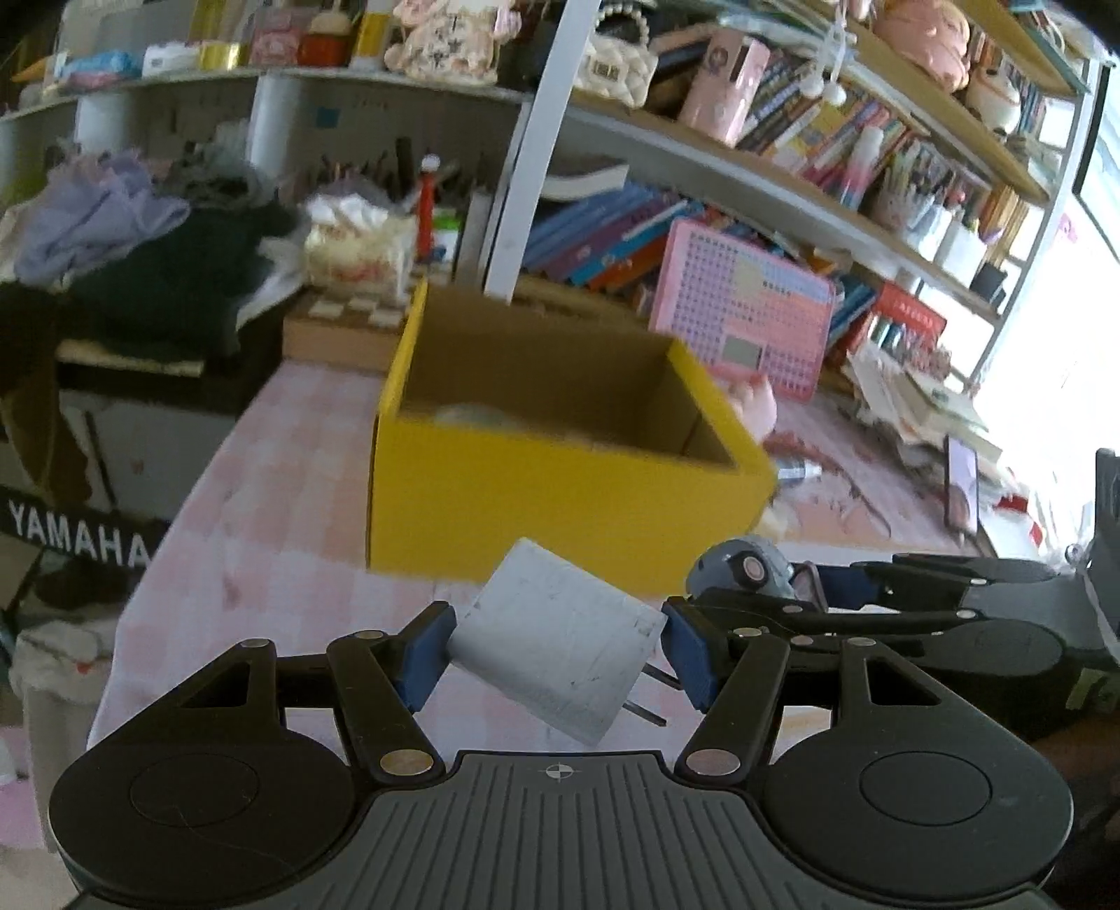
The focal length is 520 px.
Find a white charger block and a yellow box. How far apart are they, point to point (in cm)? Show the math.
White charger block: pixel (558, 645), depth ~ 12.6 cm
Yellow box: pixel (561, 482), depth ~ 28.3 cm
Gap across the image ~ 4.1 cm
Depth gap = 28.3 - 12.6 = 15.7 cm
Distance = sqrt(gap across the image**2 + depth gap**2) = sqrt(4.1**2 + 15.7**2) = 16.2 cm
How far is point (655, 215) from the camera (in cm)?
71.1
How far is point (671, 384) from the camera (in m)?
0.464
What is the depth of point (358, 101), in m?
0.704
